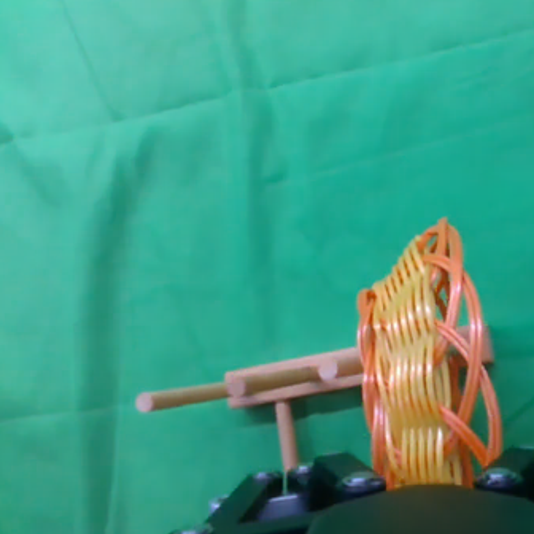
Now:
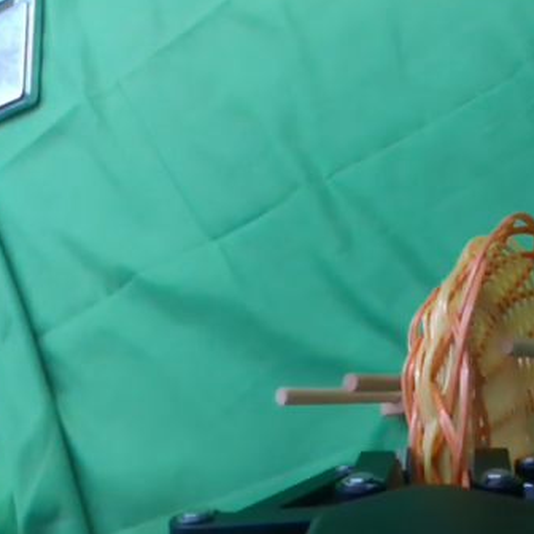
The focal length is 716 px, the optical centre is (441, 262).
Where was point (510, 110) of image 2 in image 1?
[499, 71]
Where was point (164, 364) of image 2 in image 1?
[34, 251]
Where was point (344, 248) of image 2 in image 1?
[279, 172]
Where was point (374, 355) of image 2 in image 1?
[295, 297]
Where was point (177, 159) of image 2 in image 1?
[82, 12]
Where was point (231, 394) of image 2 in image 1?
[115, 303]
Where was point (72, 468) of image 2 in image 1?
out of view
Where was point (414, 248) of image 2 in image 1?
[361, 193]
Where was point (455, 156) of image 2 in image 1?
[427, 104]
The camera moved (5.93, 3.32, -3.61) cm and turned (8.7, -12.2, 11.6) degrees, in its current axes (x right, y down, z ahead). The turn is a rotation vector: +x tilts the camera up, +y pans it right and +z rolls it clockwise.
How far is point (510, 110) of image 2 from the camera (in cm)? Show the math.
In image 1: (499, 71)
Lens distortion: small
With the camera's turn undone = (499, 71) rotated by (-8.7, 12.2, -11.6) degrees = (623, 156)
Disparity in x = 623 - 510 = 113 px
Pixels from centre = 623 - 441 = 182 px
Depth = (focal length * move right - pixels from centre * move ahead) / disparity = (716 * 5.93 - 182 * (-3.61)) / 113 = (4245.88 - (-657.02)) / 113 = 4902.9 / 113 = 43.4 cm
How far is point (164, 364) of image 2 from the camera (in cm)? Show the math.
In image 1: (34, 251)
Lens distortion: small
With the camera's turn undone = (34, 251) rotated by (-8.7, 12.2, -11.6) degrees = (227, 418)
Disparity in x = 227 - 164 = 63 px
Pixels from centre = 227 - 441 = -214 px
Depth = (focal length * move right - pixels from centre * move ahead) / disparity = (716 * 5.93 - (-214) * (-3.61)) / 63 = (4245.88 - 772.54) / 63 = 3473.34 / 63 = 55.1 cm
